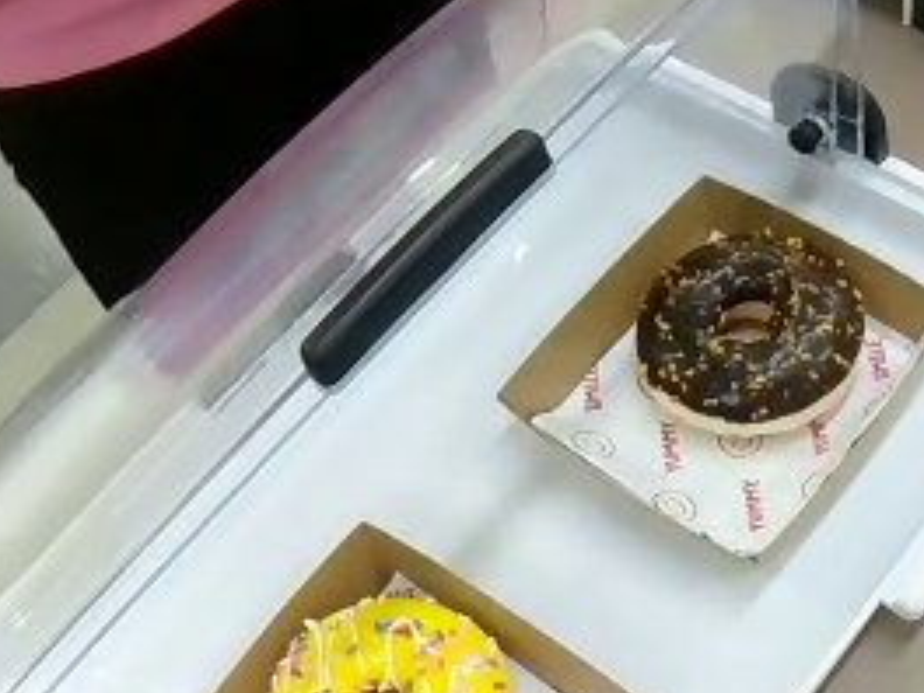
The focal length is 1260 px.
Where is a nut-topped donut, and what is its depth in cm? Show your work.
Position in the image: (750, 323)
Opposite edges: (638, 332), (862, 332)
Apparent size = 862 - 638 = 224 px
True size ≈ 9.1 cm
Distance = focal length · true size / apparent size = 1260 · 9.1 / 224 = 51.2 cm
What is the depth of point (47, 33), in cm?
69.8
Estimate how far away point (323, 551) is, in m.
0.521
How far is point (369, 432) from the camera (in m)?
0.545
